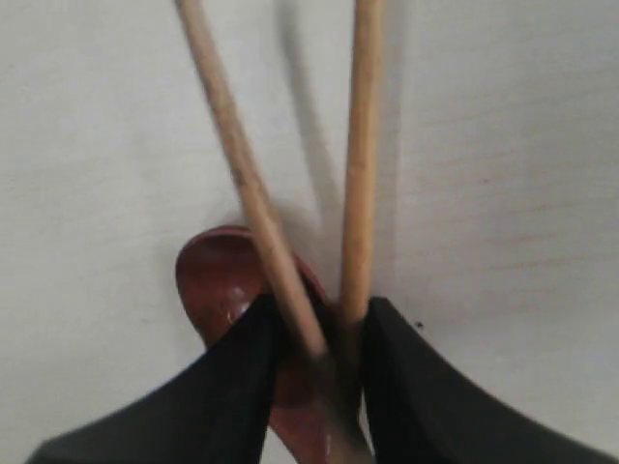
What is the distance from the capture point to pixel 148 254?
12.6 cm

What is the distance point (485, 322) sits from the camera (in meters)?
0.116

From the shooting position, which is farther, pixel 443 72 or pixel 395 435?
pixel 443 72

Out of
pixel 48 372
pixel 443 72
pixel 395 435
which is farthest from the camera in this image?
pixel 48 372

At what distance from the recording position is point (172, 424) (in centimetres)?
6.2

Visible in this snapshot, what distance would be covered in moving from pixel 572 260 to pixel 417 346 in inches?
1.79

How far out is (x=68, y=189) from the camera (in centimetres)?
12.6

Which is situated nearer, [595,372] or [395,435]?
[395,435]

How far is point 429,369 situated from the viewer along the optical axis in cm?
8.3

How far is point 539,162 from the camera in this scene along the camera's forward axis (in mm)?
106

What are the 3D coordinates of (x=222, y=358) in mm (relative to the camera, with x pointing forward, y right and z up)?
(85, -15, -26)

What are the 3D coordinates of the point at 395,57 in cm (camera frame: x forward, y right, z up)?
(10.5, 1.9, 3.4)

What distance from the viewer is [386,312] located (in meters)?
0.107

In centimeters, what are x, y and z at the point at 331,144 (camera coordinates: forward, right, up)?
(11.2, 0.5, 1.6)

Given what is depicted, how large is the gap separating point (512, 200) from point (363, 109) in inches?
1.56

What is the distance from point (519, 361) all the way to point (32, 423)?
5.60 inches

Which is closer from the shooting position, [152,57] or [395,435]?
[395,435]

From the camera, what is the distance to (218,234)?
0.355ft

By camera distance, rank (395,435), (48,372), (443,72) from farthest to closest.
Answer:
1. (48,372)
2. (443,72)
3. (395,435)

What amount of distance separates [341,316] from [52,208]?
8.2 cm

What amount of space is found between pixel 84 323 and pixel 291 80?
0.089 meters

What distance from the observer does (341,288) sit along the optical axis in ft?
0.370

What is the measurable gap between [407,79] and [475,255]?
0.144ft
